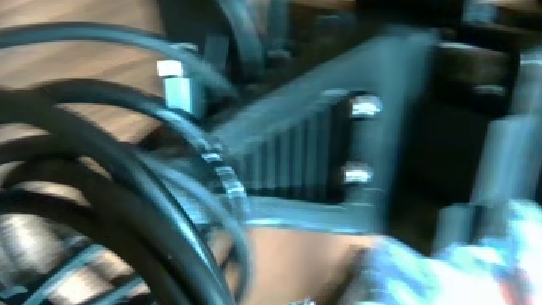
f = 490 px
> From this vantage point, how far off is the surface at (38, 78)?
0.195 m.
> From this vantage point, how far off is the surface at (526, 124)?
0.140 m.
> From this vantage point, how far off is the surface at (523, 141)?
0.142 m.
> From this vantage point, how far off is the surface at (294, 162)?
0.139 m.
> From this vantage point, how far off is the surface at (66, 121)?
0.080 m.
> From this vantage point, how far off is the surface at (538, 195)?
0.221 m.
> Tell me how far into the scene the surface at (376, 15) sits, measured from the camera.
0.148 m.
